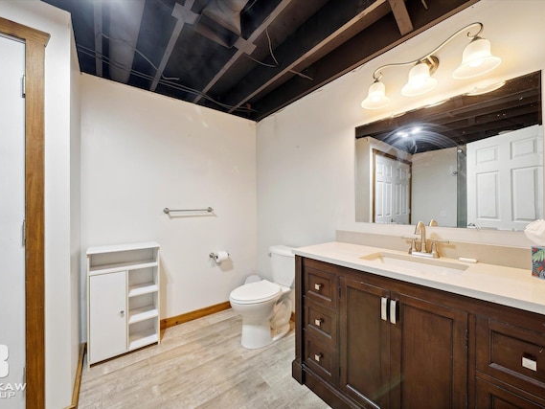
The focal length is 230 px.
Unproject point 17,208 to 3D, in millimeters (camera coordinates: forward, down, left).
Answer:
(1114, 21, 1338)

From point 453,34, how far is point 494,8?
0.19 meters

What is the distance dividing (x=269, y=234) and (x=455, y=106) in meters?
1.97

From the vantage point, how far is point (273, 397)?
145 cm

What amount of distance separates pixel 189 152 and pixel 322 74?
1.50m

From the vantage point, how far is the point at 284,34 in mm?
1790

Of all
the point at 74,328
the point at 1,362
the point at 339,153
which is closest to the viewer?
the point at 1,362

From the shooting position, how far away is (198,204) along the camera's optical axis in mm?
2429

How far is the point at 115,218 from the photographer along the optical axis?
1948 millimetres

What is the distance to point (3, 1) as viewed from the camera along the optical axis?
1.08 metres

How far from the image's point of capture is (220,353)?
6.04 feet

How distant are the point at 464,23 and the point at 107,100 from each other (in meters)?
2.62

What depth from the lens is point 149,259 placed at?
2.05 m

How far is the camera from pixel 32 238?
3.72 ft

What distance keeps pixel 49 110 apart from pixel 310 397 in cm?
232

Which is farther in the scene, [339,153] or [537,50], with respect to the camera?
[339,153]

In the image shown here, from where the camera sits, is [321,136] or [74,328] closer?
[74,328]

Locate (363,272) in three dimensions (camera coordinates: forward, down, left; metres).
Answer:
(1.24, 0.37, -0.48)

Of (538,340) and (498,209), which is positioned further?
(498,209)

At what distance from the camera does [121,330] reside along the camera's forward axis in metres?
1.75

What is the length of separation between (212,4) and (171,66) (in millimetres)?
970

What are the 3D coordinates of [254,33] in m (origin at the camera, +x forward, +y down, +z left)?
(1.55, -1.19, 0.13)

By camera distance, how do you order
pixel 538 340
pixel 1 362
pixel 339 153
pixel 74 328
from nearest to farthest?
pixel 538 340
pixel 1 362
pixel 74 328
pixel 339 153
